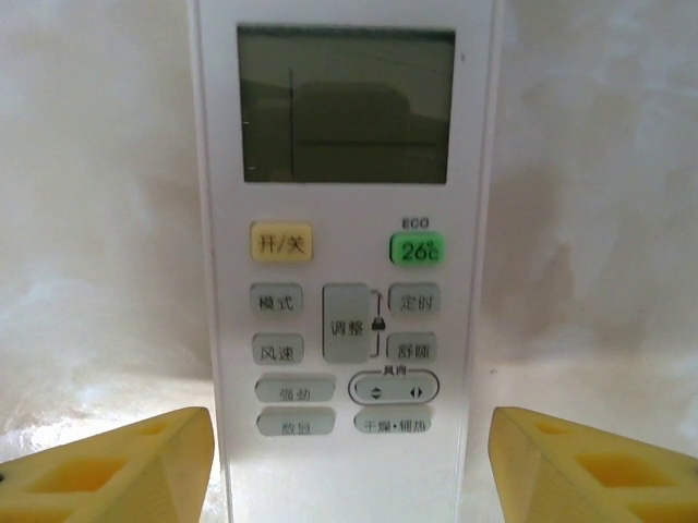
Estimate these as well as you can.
In this image, the depth of the remote control seen at <347, 162> is roughly 7.9 cm.
Relative to the camera, the spot at <59, 168> sits at a depth of 9.2 cm.
A string stretched from the remote control seen at <347, 162> to the spot at <534, 263> would measure 5.4 cm.
